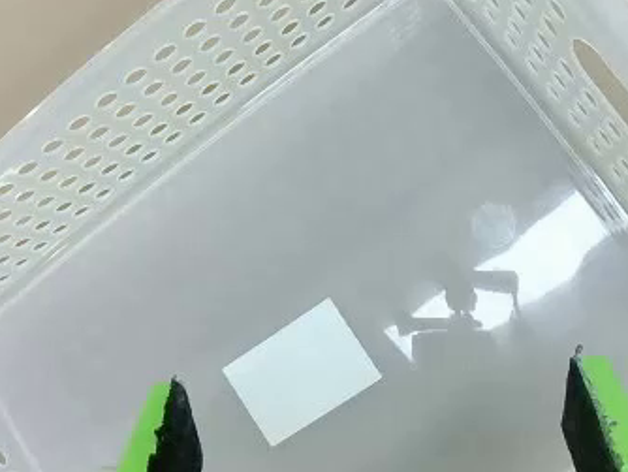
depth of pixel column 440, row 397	24 centimeters
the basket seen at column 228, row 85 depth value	25 centimeters
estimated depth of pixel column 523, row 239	24 centimeters
